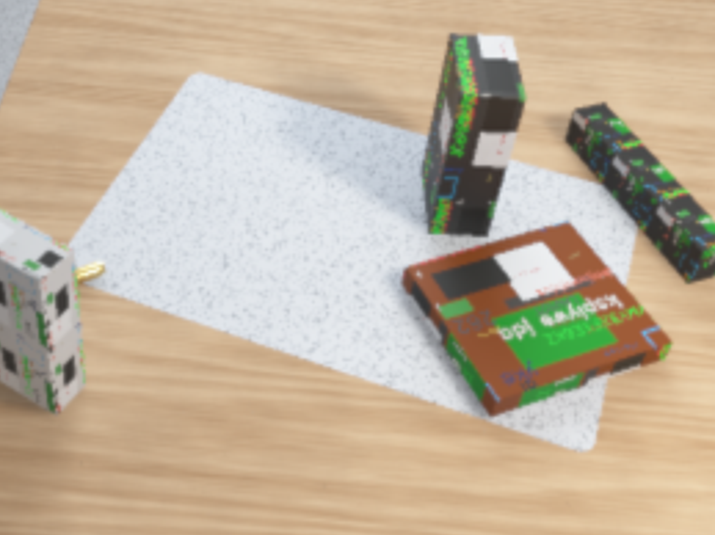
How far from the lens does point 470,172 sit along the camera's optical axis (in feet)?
3.386

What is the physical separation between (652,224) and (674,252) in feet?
0.120

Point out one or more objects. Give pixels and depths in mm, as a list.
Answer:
- box [470, 133]: 998 mm

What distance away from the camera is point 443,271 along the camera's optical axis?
1.023 m

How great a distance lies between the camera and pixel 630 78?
4.271 feet

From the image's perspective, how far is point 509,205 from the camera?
1.131 m

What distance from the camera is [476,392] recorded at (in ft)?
3.152

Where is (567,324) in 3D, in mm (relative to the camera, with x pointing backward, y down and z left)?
(-998, 48, -180)

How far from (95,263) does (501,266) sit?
0.369 m

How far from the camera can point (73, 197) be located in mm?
1068

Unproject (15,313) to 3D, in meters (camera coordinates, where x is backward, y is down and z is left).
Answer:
(-0.825, 0.035, 0.258)

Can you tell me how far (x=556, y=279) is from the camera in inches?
40.65

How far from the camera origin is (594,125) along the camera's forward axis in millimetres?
1163

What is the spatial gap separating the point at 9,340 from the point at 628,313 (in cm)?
53.2
